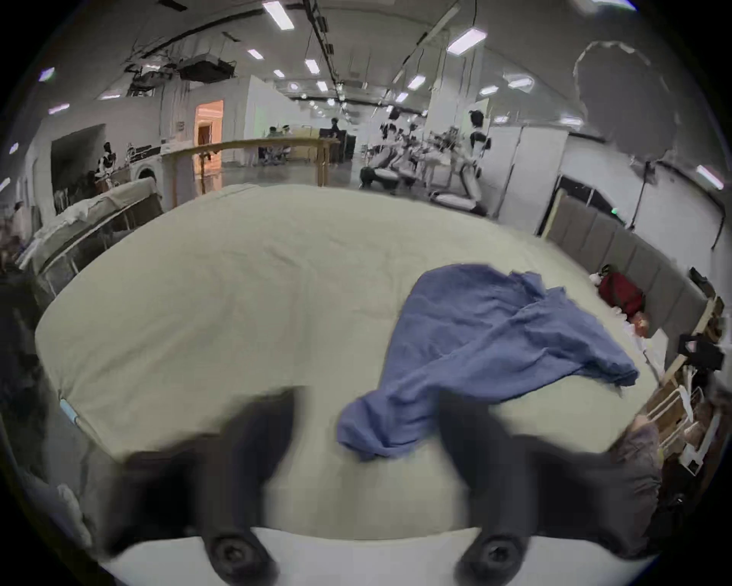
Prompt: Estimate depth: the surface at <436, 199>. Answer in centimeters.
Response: Approximately 240.8 centimeters

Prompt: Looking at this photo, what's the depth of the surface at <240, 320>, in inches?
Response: Approximately 9.7 inches

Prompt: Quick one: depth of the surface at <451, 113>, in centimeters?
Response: Approximately 401.3 centimeters

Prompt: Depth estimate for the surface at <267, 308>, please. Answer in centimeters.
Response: Approximately 27.1 centimeters

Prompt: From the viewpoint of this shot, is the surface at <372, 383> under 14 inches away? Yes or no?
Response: Yes

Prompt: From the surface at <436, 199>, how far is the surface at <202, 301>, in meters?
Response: Approximately 2.680 meters

